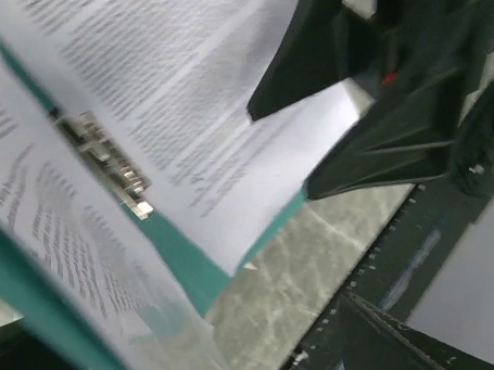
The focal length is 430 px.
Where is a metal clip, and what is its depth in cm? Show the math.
Location: (86, 135)
Edge pixels: (71, 117), (151, 211)
Size in the image = sqrt((151 - 71)^2 + (211 - 117)^2) = 123 px
Physical size: about 8.9 cm
Depth = focal length * physical size / size in the image = 430 * 8.9 / 123 = 31.1 cm
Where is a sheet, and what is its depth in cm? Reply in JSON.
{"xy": [167, 64], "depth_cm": 31.5}
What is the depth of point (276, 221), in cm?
40.3
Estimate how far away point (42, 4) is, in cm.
26.8
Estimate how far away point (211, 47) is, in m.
0.329
